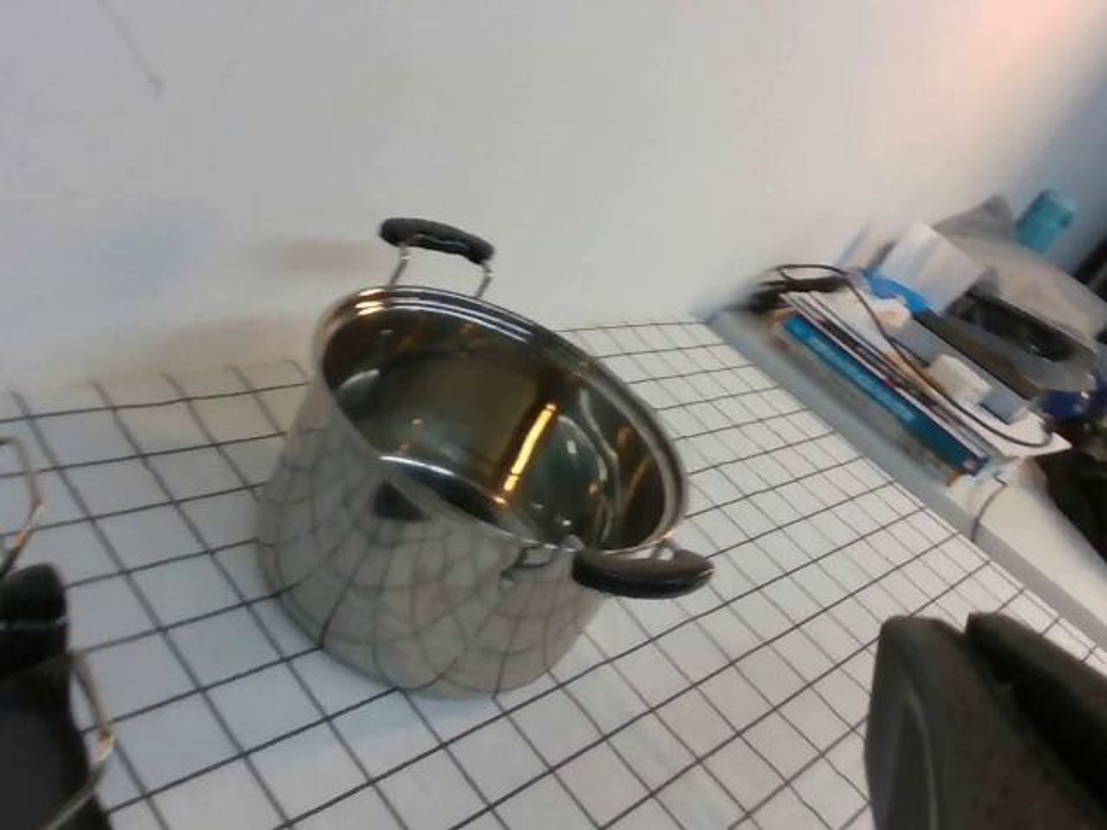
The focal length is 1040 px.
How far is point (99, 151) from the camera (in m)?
0.553
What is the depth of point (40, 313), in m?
0.598
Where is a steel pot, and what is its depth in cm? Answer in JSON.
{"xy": [471, 485], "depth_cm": 66.8}
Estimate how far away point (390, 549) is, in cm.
49.0
